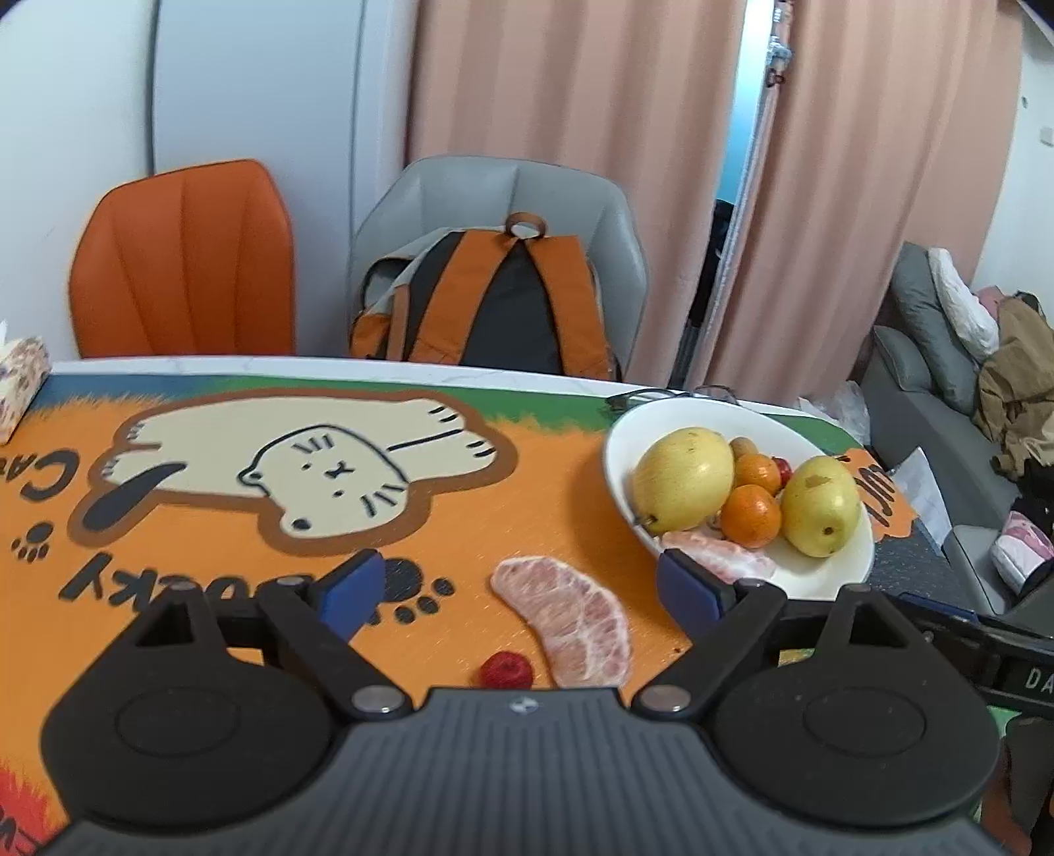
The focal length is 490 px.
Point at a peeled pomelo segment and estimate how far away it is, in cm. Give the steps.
Pixel: (580, 622)
Edges: (540, 637), (610, 591)
Size in the image = sqrt((610 - 540)^2 + (637 - 591)^2) = 84 px
True size: about 4.3 cm
Depth = focal length * true size / size in the image = 490 * 4.3 / 84 = 25.1 cm
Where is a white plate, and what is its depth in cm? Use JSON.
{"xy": [807, 577], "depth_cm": 28.2}
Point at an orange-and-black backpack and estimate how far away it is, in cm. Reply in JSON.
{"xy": [488, 298], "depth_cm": 65.0}
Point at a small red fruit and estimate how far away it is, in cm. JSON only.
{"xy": [506, 669], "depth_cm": 20.9}
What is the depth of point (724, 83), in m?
1.083
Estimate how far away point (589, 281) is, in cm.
66.2
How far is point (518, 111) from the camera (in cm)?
114.6
